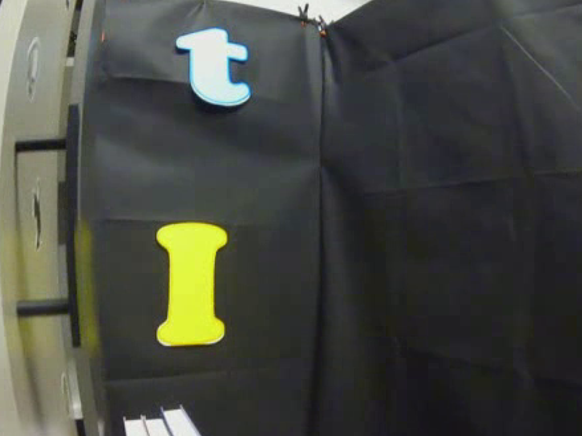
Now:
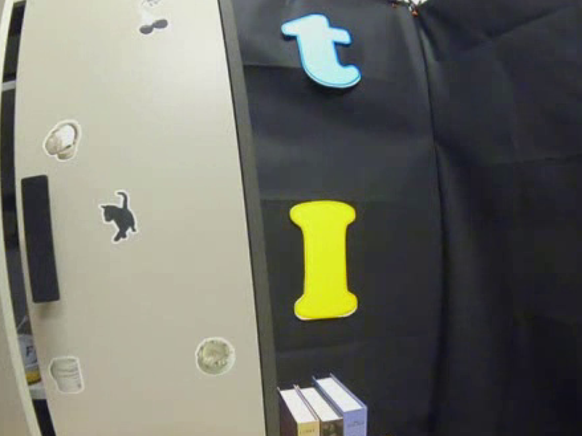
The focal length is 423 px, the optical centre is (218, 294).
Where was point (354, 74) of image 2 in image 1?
[244, 92]
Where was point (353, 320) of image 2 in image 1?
[218, 347]
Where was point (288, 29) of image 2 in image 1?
[182, 43]
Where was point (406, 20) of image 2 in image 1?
[312, 39]
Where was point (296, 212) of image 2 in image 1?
[163, 234]
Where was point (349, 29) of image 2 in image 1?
[248, 46]
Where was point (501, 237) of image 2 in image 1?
[380, 266]
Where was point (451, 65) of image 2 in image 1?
[349, 87]
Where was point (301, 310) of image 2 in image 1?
[164, 336]
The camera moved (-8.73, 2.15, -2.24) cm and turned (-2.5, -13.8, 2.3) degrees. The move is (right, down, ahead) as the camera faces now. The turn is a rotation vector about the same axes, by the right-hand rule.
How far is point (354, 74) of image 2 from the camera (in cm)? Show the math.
Match in image 1: (244, 92)
Lens distortion: too large to triangulate
Depth by eye ≈ 92.8 cm
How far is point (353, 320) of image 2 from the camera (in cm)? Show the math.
Match in image 1: (218, 347)
Lens distortion: too large to triangulate
Depth by eye ≈ 98.2 cm
